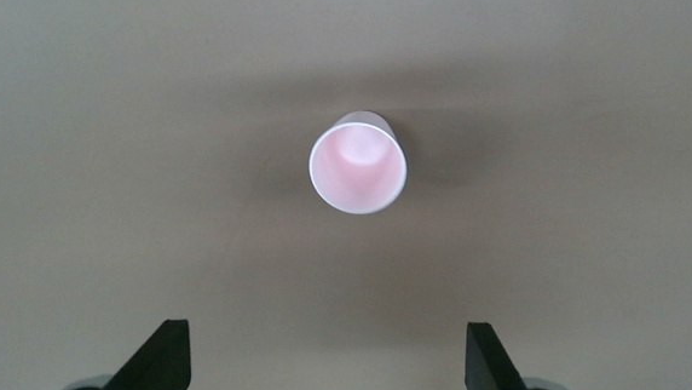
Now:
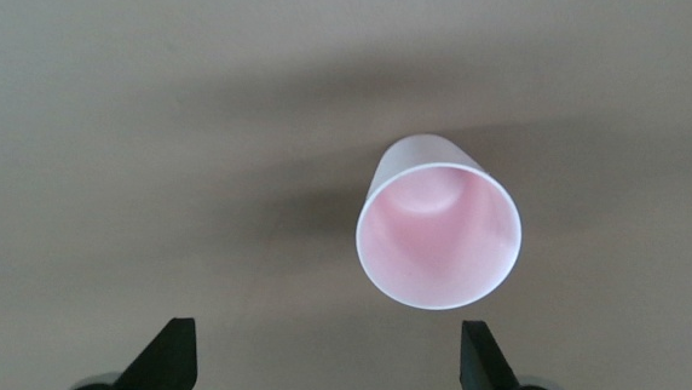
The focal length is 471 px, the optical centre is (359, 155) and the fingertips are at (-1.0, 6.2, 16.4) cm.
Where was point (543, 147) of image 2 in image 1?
[443, 127]
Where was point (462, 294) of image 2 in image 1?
[367, 206]
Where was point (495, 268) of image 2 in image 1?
[387, 191]
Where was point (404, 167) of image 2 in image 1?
[341, 124]
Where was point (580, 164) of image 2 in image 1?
[466, 140]
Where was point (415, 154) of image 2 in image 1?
[352, 119]
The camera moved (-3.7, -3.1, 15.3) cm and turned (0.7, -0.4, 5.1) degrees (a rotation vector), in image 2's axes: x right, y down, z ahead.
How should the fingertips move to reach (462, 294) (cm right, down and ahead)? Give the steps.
In image 1: (367, 206)
Lens distortion: small
Without the rotation = (367, 206) rotated by (-0.7, 0.4, -5.1) degrees = (375, 211)
Disparity in x = 375 - 462 = -87 px
Pixels from centre = 375 - 359 = 16 px
Depth = (focal length * move right - pixels from centre * move ahead) / disparity = (471 * (-3.7) - 16 * 15.3) / (-87) = (-1742.7 - 244.8) / (-87) = -1987.5 / (-87) = 22.8 cm
Right of the camera = (x - centre x) * depth / focal length = (462 - 359) * 22.8 / 471 = 5.0 cm
Down from the camera = (y - centre y) * depth / focal length = (294 - 155) * 22.8 / 471 = 6.7 cm
Offset = (right, down, depth) - fingertips = (5.0, 6.7, 22.8) - (-1.0, 6.2, 16.4) = (6.0, 0.5, 6.4) cm
Between the fingers? no
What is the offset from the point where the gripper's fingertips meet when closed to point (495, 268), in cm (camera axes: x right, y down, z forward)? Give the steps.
In image 1: (387, 191)
Lens distortion: small
Without the rotation = (387, 191) rotated by (-0.7, 0.4, -5.1) degrees = (394, 194)
Disparity in x = 394 - 495 = -101 px
Pixels from centre = 394 - 359 = 35 px
Depth = (focal length * move right - pixels from centre * move ahead) / disparity = (471 * (-3.7) - 35 * 15.3) / (-101) = (-1742.7 - 535.5) / (-101) = -2278.2 / (-101) = 22.6 cm
Right of the camera = (x - centre x) * depth / focal length = (495 - 359) * 22.6 / 471 = 6.5 cm
Down from the camera = (y - centre y) * depth / focal length = (268 - 155) * 22.6 / 471 = 5.4 cm
Offset = (right, down, depth) - fingertips = (6.5, 5.4, 22.6) - (-1.0, 6.2, 16.4) = (7.5, -0.8, 6.2) cm
Between the fingers? no
